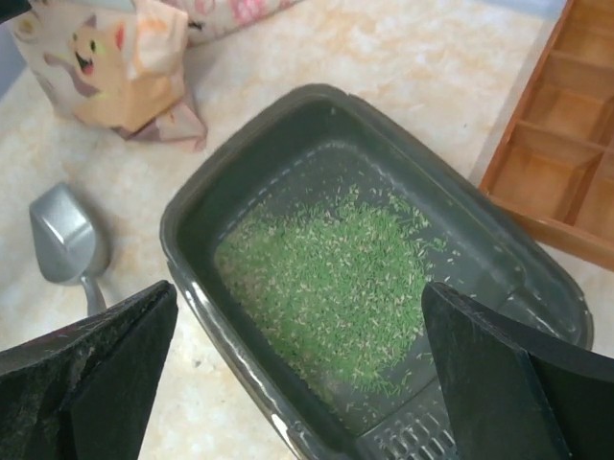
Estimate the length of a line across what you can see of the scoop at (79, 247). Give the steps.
Actual size ≈ 8.3 cm
Edge pixels: (42, 273), (101, 232)
Size in pixels = √((101 - 42)² + (273 - 232)²) = 72 px
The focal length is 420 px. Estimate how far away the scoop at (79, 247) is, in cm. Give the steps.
Distance = focal length × actual size / size in pixels = 420 × 8.3 / 72 = 48.4 cm
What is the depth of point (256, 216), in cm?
47.9
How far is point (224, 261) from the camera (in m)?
0.470
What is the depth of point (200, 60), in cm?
56.5
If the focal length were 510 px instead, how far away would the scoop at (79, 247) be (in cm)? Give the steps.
Distance = focal length × actual size / size in pixels = 510 × 8.3 / 72 = 58.8 cm
